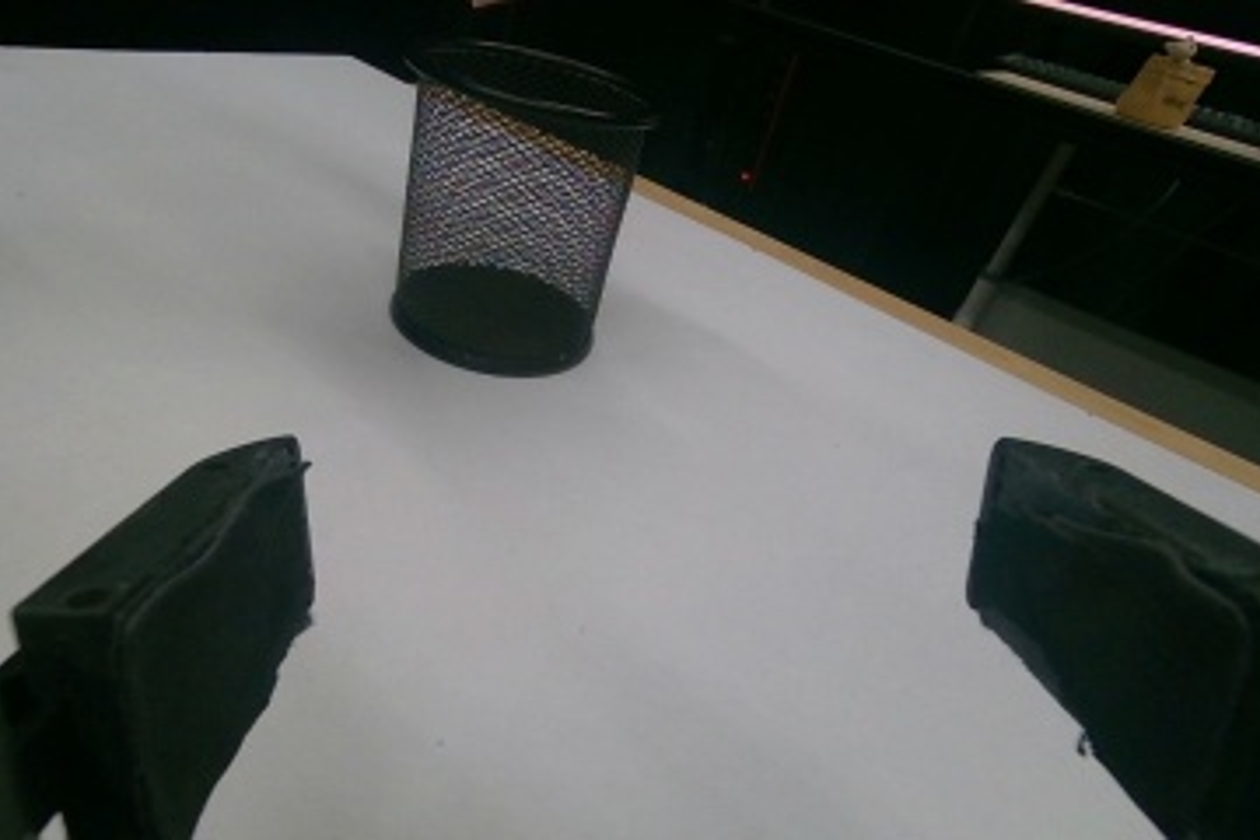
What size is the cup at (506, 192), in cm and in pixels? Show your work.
True size ≈ 12.7 cm
Edge pixels: (463, 367), (541, 55)
Apparent size = √((541 − 463)² + (367 − 55)²) = 322 px
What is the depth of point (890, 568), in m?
0.244
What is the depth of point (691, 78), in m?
1.785
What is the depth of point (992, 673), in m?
0.215
